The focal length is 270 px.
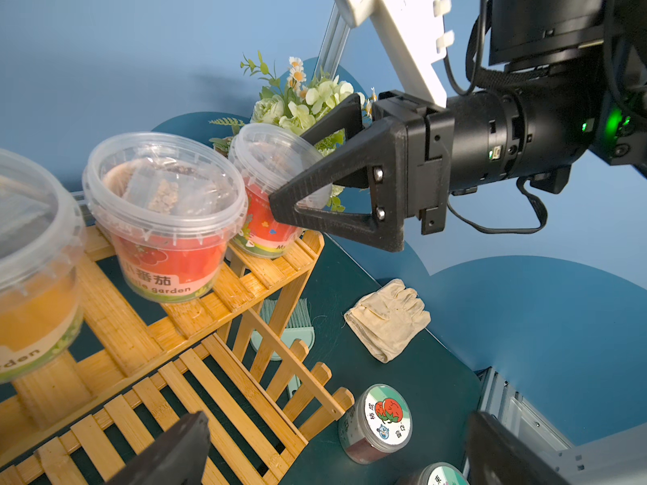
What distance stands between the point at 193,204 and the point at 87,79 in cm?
39.2

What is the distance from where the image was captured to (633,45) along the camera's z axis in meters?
0.13

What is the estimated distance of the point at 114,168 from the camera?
131mm

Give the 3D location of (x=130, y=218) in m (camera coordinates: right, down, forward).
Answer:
(-0.078, -0.009, 0.116)

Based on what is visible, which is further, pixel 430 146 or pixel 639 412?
pixel 639 412

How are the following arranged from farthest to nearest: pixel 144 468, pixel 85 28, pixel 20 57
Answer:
pixel 85 28 → pixel 20 57 → pixel 144 468

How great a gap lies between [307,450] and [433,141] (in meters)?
0.41

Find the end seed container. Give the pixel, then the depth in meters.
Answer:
(267, 184), 0.168 meters

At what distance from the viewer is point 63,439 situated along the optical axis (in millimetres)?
292

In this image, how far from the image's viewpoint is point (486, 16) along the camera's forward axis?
175mm

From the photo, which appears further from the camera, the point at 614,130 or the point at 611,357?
the point at 611,357

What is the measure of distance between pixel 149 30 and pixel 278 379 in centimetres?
46.5

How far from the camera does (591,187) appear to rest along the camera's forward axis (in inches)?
17.21

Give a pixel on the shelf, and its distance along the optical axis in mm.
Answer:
(206, 303), 175 mm

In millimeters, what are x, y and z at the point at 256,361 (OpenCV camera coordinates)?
(-91, 154, 369)

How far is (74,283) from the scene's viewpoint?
0.403ft

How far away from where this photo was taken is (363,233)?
162mm

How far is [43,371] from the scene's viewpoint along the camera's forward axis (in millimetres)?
123
